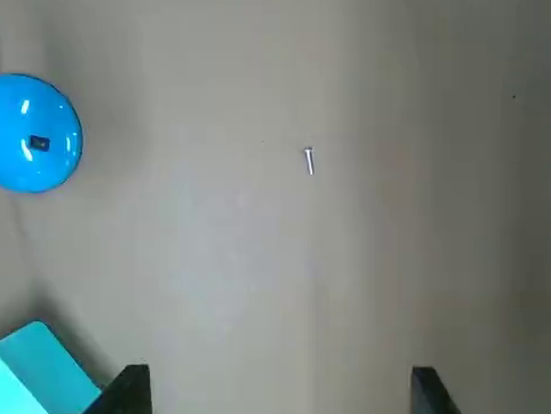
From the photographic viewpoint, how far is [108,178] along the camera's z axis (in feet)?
1.879

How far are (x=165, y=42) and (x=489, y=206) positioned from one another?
1.448ft

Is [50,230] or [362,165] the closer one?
[362,165]

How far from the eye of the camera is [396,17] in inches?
20.22

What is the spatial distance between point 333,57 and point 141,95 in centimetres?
23.4

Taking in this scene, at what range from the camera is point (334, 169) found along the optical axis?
54.8cm

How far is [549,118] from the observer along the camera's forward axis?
51.6cm

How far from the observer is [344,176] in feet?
1.798

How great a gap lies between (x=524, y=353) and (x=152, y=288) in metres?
0.507

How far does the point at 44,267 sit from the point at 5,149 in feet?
0.511

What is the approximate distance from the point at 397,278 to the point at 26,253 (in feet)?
1.591

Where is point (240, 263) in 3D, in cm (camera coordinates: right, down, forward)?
(-4.4, 7.4, 57.7)

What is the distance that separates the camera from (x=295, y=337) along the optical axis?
0.588m

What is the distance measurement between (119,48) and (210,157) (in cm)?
16.4

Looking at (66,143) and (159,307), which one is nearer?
(66,143)

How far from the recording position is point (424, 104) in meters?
0.526

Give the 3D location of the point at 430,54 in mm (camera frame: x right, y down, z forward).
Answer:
(182, -179, 517)

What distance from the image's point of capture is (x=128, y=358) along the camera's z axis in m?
0.613

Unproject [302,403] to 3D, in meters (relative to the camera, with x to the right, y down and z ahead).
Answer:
(0.038, 0.274, 0.604)

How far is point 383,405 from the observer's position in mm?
595

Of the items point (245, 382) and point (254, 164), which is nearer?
point (254, 164)
